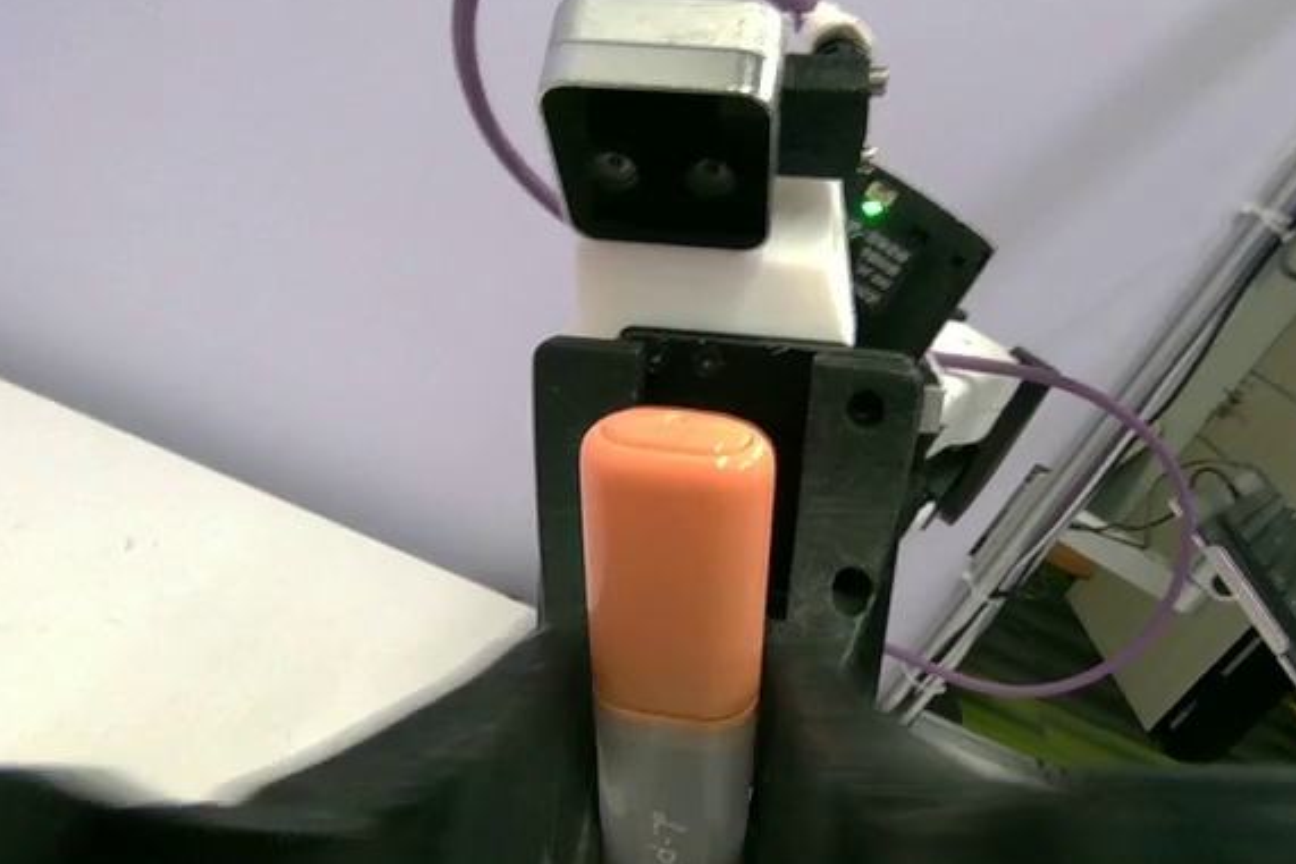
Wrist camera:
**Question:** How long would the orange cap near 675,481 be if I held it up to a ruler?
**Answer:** about 3.9 cm

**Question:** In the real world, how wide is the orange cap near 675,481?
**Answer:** about 2.2 cm

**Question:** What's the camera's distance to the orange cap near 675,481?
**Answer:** about 10.0 cm

